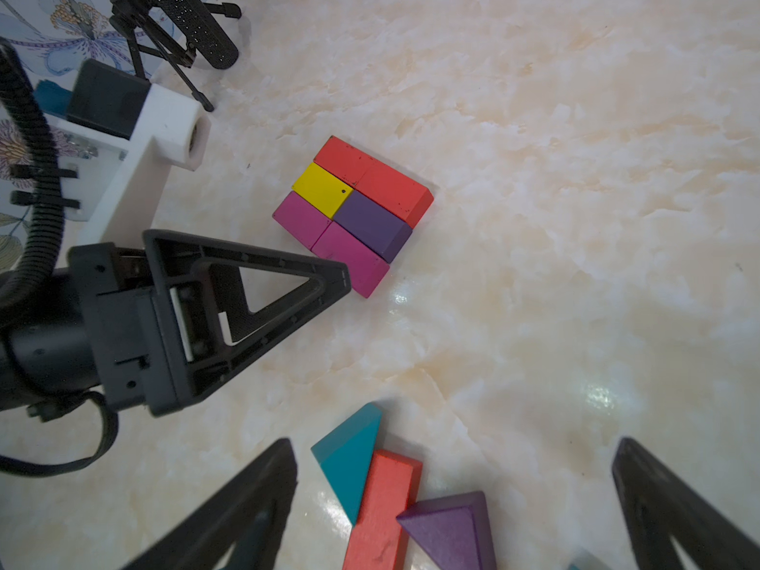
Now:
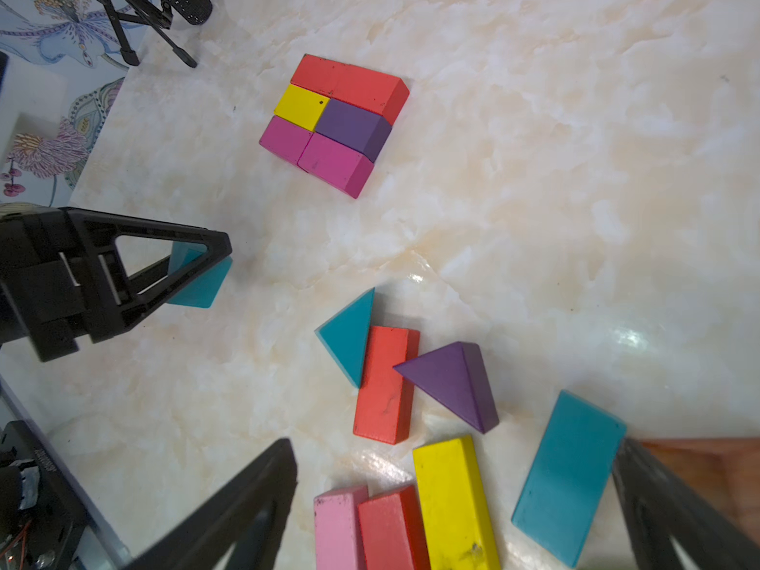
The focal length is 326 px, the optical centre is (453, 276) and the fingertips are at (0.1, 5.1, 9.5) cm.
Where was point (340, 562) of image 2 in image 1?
out of view
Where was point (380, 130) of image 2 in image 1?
[402, 235]
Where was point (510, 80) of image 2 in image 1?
[535, 214]
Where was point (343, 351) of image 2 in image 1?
[340, 477]
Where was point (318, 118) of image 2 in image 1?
[338, 207]
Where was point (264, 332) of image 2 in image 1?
[250, 425]
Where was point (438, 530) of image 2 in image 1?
out of view
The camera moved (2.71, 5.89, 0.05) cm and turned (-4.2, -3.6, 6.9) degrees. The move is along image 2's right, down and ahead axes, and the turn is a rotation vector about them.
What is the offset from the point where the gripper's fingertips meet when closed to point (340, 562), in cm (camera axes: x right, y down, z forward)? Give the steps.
Same point in image 1: out of view, so can't triangulate
Depth by eye: about 17.2 cm
Right of the camera: about -6.0 cm
Down from the camera: about 14.1 cm
Offset = (right, down, depth) - fingertips = (-6.0, 14.1, 17.2) - (0.1, 5.1, 9.5) = (-6.1, 9.0, 7.7) cm
If I closed now, would that point be between the fingertips? no
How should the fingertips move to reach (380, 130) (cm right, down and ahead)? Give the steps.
Same point in image 1: (402, 235)
Lens distortion: small, but non-square pixels can throw off triangulation
Depth by eye: about 24.5 cm
Right of the camera: about -5.4 cm
Down from the camera: about -10.2 cm
Offset = (right, down, depth) - fingertips = (-5.4, -10.2, 24.5) - (0.1, 5.1, 9.5) = (-5.5, -15.3, 15.0) cm
If I closed now, would that point be between the fingertips? no
